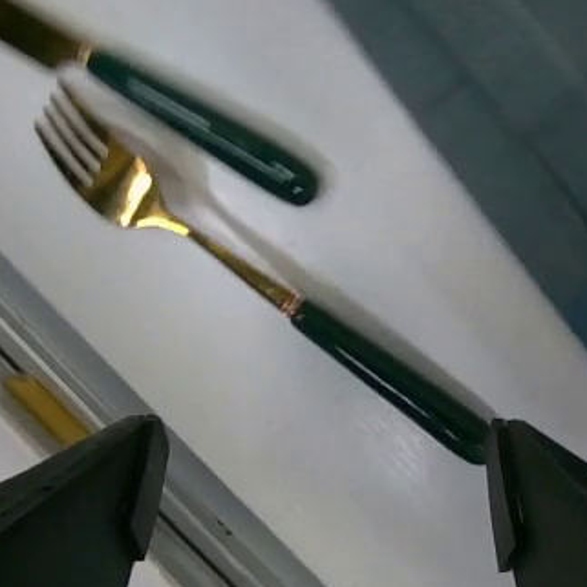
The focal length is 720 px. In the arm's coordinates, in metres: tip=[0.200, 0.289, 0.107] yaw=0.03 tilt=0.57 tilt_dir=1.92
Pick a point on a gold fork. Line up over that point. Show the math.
Gold fork: at (101, 169)
Where the gripper would land: (393, 308)
Gap right in the picture: about -0.092 m
Gap up in the picture: about 0.046 m
Picture right, in the arm's axes = (cos(yaw), sin(yaw)) = (cos(0.03), sin(0.03)) = (1.000, 0.030)
Picture up, in the arm's axes = (-sin(yaw), cos(yaw)) = (-0.030, 1.000)
Move = gap right * picture right + gap up * picture up = -0.092 * (1.000, 0.030) + 0.046 * (-0.030, 1.000) = (-0.093, 0.043) m
Goal = tip + move = (0.200, 0.289) + (-0.093, 0.043) = (0.107, 0.332) m
Distance to move = sqrt((-0.093)^2 + 0.043^2) = 0.102 m
Lined up before the move (within 0.02 m)? 0.102 >= 0.02, so no
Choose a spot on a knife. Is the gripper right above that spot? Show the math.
Knife: at (8, 19)
Where the gripper would land: (393, 308)
Gap right in the picture: about -0.126 m
Gap up in the picture: about 0.091 m
Picture right, in the arm's axes = (cos(yaw), sin(yaw)) = (cos(0.03), sin(0.03)) = (1.000, 0.030)
Picture up, in the arm's axes = (-sin(yaw), cos(yaw)) = (-0.030, 1.000)
Move = gap right * picture right + gap up * picture up = -0.126 * (1.000, 0.030) + 0.091 * (-0.030, 1.000) = (-0.129, 0.087) m
Goal = tip + move = (0.200, 0.289) + (-0.129, 0.087) = (0.071, 0.376) m
Distance to move = sqrt((-0.129)^2 + 0.087^2) = 0.156 m
Lined up (within 0.02 m)? 0.156 >= 0.02, so no
